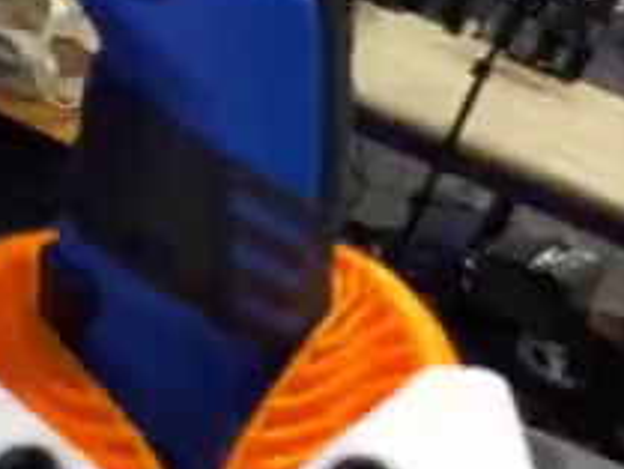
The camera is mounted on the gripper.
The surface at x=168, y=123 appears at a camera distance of 15.8 centimetres.
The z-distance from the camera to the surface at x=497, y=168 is 199.4 centimetres.
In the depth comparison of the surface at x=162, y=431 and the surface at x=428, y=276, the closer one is the surface at x=162, y=431.
